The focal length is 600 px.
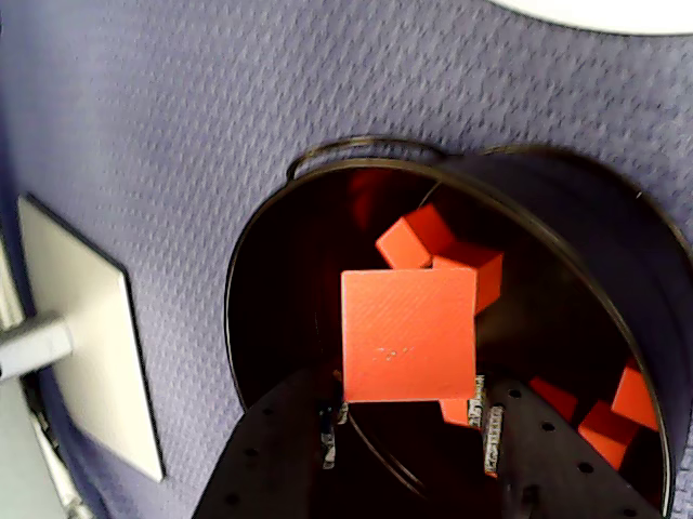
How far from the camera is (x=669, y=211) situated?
0.196 metres

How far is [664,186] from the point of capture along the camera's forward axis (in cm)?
19.6

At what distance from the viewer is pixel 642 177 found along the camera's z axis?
0.654ft
